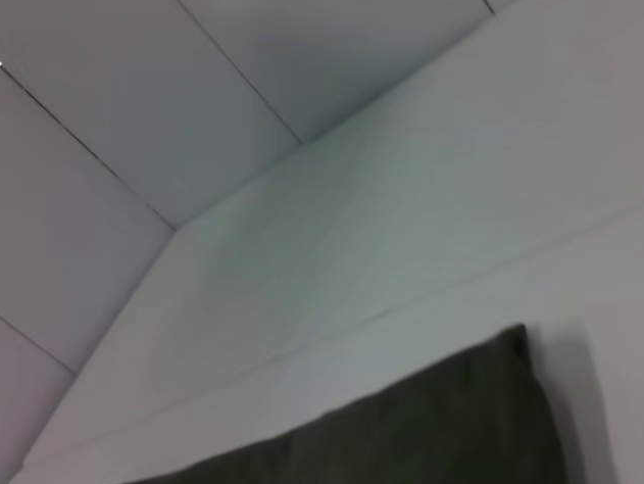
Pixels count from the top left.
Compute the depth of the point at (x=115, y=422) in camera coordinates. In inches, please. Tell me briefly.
31.4 inches from the camera.

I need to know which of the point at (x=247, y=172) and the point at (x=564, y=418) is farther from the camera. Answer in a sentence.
The point at (x=247, y=172), it's more distant.

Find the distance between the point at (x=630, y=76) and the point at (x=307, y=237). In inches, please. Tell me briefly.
approx 16.1 inches

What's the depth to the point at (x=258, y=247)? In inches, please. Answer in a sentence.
The point at (x=258, y=247) sits about 35.6 inches away.

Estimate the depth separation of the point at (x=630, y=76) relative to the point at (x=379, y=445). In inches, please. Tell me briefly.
5.6 inches, approximately.

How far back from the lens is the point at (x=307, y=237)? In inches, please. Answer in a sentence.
It's about 31.5 inches away.

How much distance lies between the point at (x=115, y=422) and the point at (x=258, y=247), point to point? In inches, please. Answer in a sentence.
I get 11.8 inches.

